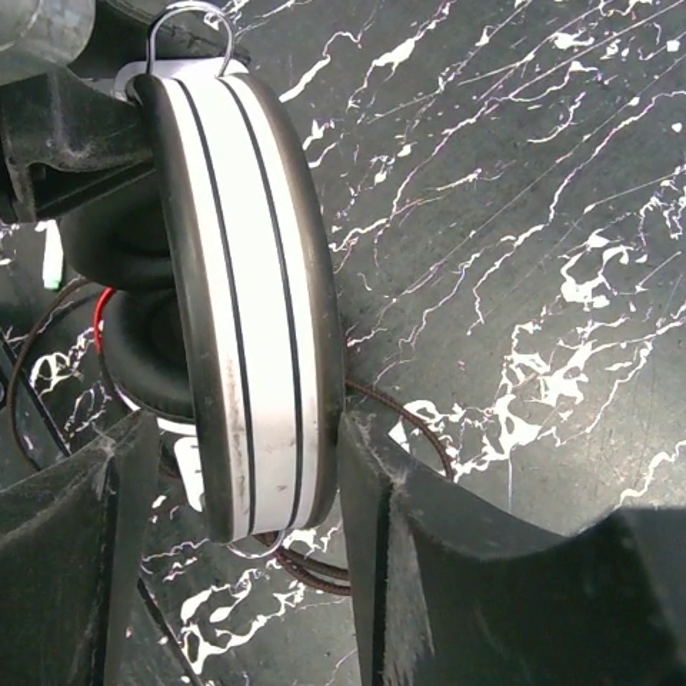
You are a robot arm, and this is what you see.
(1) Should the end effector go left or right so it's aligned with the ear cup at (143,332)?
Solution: Left
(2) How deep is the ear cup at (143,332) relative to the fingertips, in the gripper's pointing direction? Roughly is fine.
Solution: Around 10cm
